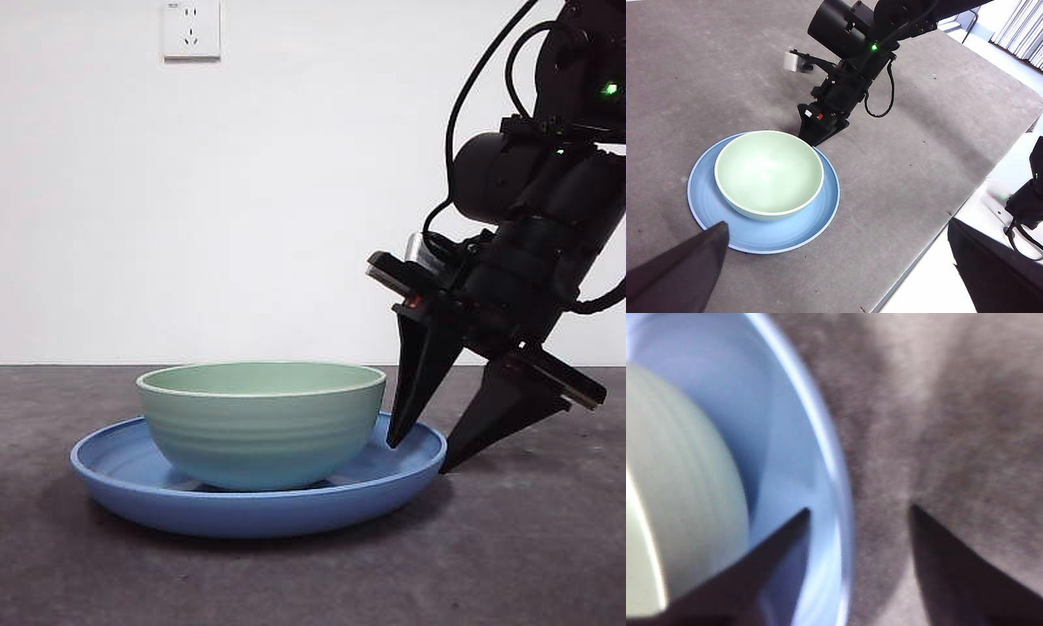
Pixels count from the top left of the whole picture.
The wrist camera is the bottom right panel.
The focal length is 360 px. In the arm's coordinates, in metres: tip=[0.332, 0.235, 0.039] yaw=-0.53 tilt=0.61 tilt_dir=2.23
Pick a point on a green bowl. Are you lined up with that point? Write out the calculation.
Green bowl: at (661, 506)
Going straight down, the gripper lands at: (862, 519)
Offset right in the image ~ -0.026 m
Offset up in the image ~ 0.015 m
Image right, in the arm's axes = (cos(yaw), sin(yaw)) = (cos(-0.53), sin(-0.53)) = (0.863, -0.506)
Image up, in the arm's axes = (-sin(yaw), cos(yaw)) = (0.506, 0.863)
Move = offset right * image right + offset up * image up = -0.026 * (0.863, -0.506) + 0.015 * (0.506, 0.863) = (-0.015, 0.026) m
Target = tip + move = (0.332, 0.235) + (-0.015, 0.026) = (0.317, 0.261) m
Distance to move = sqrt((-0.015)**2 + 0.026**2) = 0.030 m
Lined up (within 0.02 m)? 0.030 >= 0.02, so no
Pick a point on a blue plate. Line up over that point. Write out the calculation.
Blue plate: at (782, 418)
Going straight down, the gripper lands at: (862, 519)
Offset right in the image ~ -0.029 m
Offset up in the image ~ 0.033 m
Image right, in the arm's axes = (cos(yaw), sin(yaw)) = (cos(-0.53), sin(-0.53)) = (0.863, -0.506)
Image up, in the arm's axes = (-sin(yaw), cos(yaw)) = (0.506, 0.863)
Move = offset right * image right + offset up * image up = -0.029 * (0.863, -0.506) + 0.033 * (0.506, 0.863) = (-0.008, 0.043) m
Target = tip + move = (0.332, 0.235) + (-0.008, 0.043) = (0.324, 0.278) m
Distance to move = sqrt((-0.008)**2 + 0.043**2) = 0.044 m
Lined up before the move (within 0.02 m)? 0.044 >= 0.02, so no
